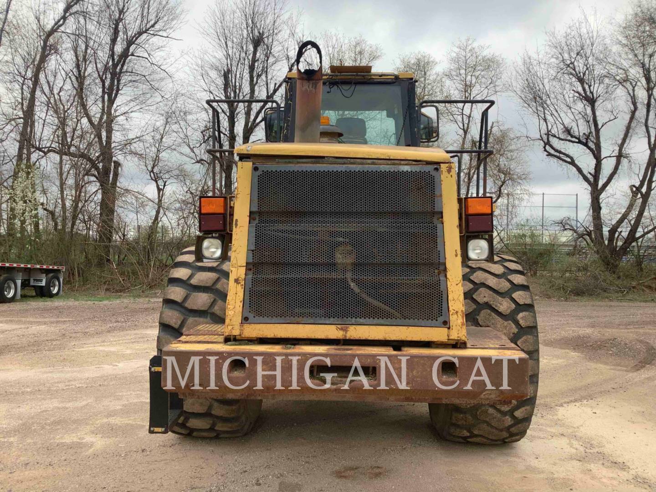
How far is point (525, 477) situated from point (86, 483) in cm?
251

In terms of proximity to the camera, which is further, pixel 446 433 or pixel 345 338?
pixel 446 433

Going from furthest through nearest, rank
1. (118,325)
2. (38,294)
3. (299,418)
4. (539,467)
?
(38,294)
(118,325)
(299,418)
(539,467)

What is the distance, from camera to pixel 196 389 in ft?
8.73

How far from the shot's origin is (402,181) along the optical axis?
3021 millimetres

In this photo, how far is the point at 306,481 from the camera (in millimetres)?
3020

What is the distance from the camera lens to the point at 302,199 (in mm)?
3012

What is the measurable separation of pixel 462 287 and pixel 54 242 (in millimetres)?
17433

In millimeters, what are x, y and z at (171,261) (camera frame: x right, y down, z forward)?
(-4916, 478, 16609)

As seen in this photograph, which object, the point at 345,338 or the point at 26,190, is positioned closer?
the point at 345,338

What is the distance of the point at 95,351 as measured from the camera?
23.5 feet

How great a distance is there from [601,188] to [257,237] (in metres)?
19.6

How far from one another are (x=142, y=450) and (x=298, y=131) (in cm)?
234

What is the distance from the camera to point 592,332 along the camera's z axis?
8.98m

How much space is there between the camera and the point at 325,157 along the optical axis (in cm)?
306

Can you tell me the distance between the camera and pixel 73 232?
58.0 feet

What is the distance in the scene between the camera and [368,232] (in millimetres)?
2984

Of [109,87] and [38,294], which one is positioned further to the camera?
[109,87]

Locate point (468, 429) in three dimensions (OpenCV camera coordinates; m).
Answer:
(0.91, 1.19, 3.44)

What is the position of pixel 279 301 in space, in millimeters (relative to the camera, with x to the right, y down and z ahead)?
(-267, 310, 2943)

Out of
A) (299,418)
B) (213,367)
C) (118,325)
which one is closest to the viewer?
(213,367)

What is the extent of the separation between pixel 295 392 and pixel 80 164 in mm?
18888

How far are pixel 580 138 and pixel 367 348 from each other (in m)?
19.8
